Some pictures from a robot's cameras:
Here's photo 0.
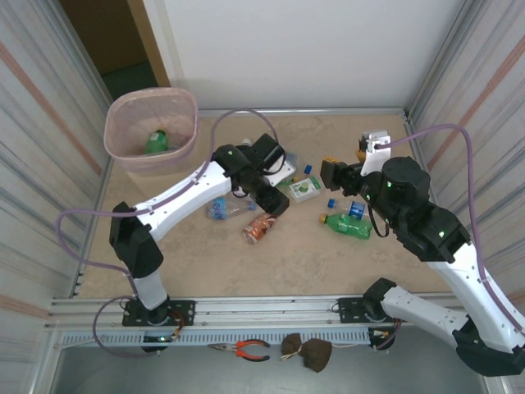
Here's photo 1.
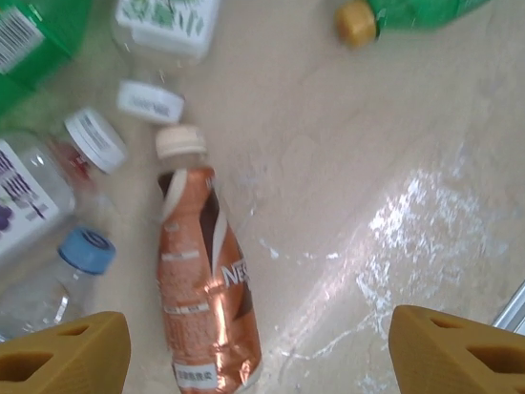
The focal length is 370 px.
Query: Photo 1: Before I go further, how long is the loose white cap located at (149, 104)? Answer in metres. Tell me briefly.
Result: 0.039 m, roughly.
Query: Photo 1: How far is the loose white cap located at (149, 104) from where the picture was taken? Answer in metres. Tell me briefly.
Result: Close to 0.219 m.
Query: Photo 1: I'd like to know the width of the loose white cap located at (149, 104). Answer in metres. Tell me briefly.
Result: 0.020 m wide.
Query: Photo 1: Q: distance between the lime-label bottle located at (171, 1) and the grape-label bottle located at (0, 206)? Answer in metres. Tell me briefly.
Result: About 0.155 m.
